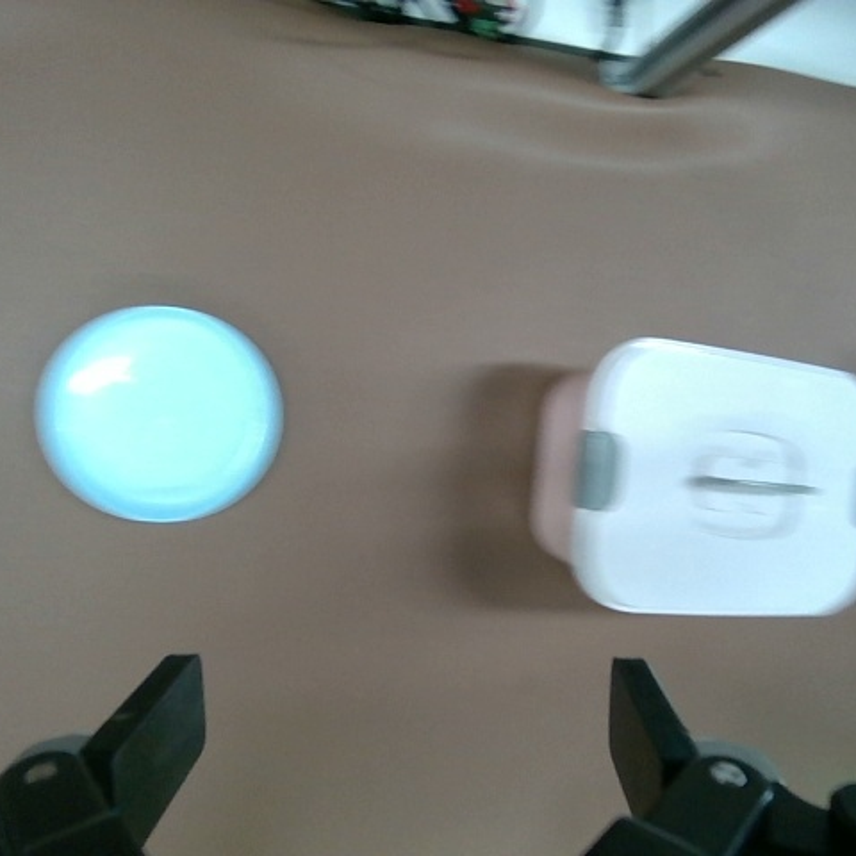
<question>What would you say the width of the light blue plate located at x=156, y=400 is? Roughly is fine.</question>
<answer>8 inches</answer>
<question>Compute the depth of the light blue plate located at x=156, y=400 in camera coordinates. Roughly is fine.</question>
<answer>24 inches</answer>
